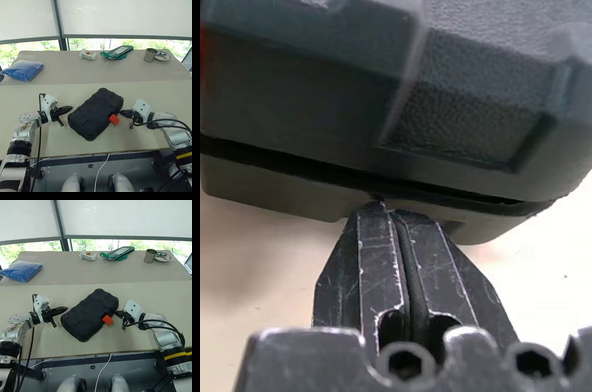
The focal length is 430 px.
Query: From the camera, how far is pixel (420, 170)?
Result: ~9 centimeters
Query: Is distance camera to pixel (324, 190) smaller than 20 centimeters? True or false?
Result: true
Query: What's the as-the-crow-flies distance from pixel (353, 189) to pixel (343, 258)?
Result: ~2 centimeters
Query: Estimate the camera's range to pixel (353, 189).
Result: ~9 centimeters
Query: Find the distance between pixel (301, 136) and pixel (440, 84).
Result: ~3 centimeters
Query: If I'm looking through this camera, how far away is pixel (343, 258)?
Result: ~7 centimeters
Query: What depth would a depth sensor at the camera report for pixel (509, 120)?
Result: ~8 centimeters
